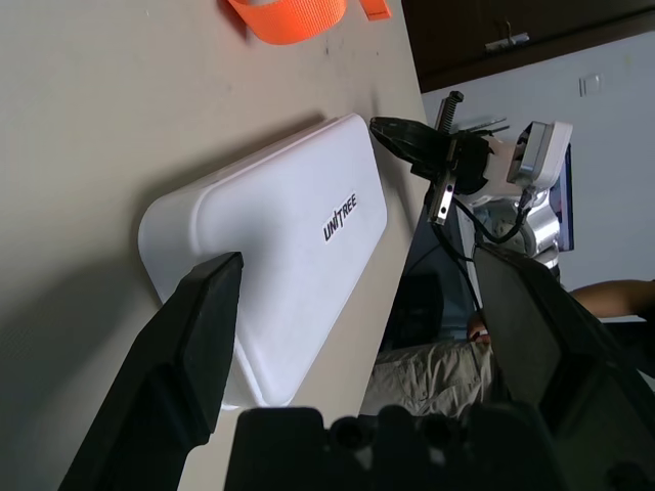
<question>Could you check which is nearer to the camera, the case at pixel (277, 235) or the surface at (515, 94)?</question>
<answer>case at pixel (277, 235)</answer>
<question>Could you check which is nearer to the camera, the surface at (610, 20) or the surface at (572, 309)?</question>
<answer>surface at (572, 309)</answer>
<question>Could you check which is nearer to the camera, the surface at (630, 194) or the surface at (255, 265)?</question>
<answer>surface at (255, 265)</answer>
